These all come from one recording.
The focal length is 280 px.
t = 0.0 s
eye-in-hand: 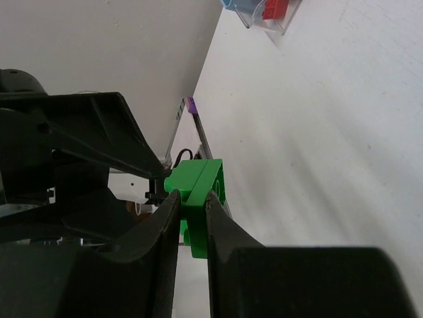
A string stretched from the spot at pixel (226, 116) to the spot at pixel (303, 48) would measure 24.4 cm.
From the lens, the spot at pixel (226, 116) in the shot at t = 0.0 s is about 61.0 cm away.
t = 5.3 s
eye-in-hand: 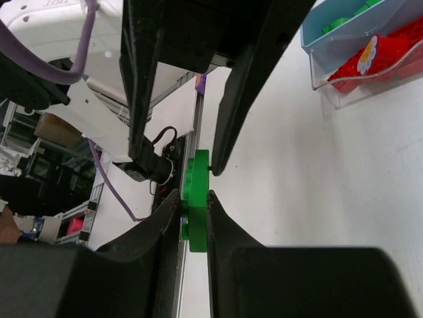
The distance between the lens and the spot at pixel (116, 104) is 94.1 cm.
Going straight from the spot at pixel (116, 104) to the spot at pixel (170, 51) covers 82.2 cm.
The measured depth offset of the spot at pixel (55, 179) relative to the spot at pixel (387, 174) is 176.1 cm.
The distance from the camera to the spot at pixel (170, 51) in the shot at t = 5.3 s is 18.4 cm.
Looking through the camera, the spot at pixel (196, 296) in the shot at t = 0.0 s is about 71.4 cm away.
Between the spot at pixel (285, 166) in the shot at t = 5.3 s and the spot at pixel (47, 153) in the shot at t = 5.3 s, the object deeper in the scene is the spot at pixel (47, 153) in the shot at t = 5.3 s.
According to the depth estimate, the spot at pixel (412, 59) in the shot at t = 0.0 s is 25.8 cm from the camera.
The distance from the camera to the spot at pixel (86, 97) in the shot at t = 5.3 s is 43.7 cm.
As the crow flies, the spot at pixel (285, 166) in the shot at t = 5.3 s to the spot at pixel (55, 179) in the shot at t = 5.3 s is 211.1 cm.
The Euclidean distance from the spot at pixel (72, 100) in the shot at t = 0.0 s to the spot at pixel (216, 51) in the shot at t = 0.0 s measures 53.6 cm.
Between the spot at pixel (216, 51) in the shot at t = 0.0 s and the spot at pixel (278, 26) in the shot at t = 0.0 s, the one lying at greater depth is the spot at pixel (216, 51) in the shot at t = 0.0 s.
